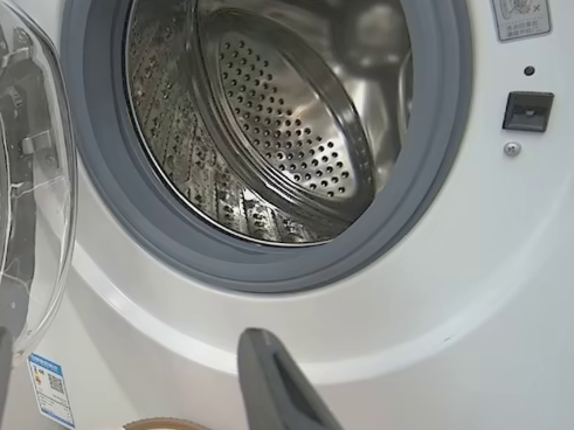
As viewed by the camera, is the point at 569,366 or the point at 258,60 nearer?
the point at 569,366

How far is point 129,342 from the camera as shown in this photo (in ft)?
1.859

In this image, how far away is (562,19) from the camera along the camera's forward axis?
355 mm

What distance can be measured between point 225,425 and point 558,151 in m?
0.355

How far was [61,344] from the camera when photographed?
61.9 centimetres

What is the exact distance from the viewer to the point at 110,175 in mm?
527

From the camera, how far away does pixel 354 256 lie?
450 mm

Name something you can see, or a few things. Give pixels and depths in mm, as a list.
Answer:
- drum [295, 102]: 790 mm

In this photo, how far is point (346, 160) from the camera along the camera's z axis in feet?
2.665

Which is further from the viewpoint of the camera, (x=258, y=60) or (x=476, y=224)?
(x=258, y=60)

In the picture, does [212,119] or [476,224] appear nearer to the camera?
[476,224]

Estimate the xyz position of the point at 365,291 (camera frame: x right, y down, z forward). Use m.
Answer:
(0.055, 0.058, 0.461)

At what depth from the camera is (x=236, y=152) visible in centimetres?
81.5

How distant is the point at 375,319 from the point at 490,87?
0.588 ft

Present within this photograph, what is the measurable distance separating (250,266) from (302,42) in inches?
14.32

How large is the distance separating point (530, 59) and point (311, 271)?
0.198m

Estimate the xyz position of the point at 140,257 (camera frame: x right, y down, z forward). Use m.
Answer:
(-0.139, 0.041, 0.544)

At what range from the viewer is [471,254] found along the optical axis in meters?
0.419
